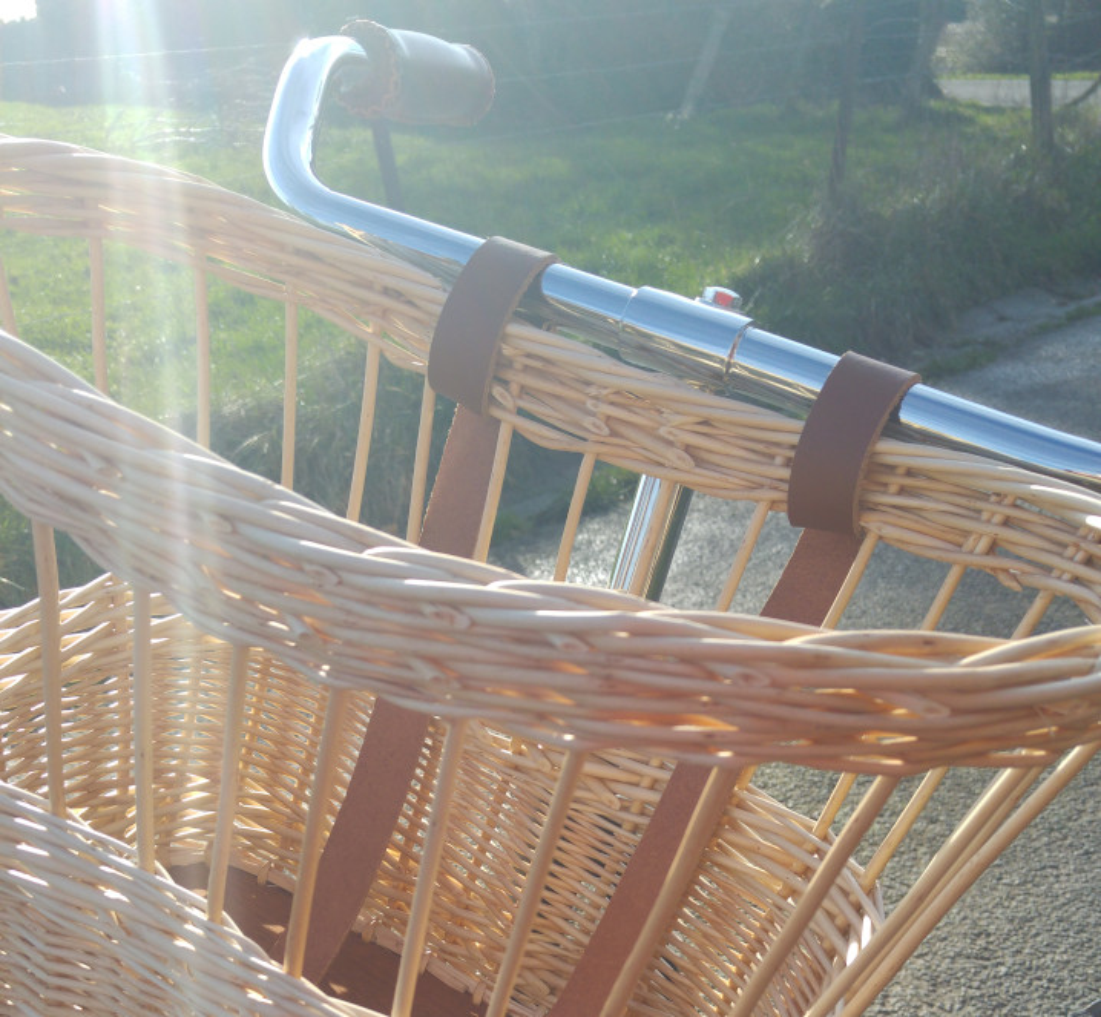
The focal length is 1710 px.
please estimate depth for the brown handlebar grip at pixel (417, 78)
78.0 centimetres
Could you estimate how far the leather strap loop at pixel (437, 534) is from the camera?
77.9 centimetres
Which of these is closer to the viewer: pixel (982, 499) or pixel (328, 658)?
pixel (328, 658)
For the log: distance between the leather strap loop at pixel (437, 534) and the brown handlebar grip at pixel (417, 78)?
20.7 centimetres
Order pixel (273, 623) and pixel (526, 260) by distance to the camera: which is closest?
pixel (273, 623)
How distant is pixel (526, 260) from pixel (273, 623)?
25.1 centimetres
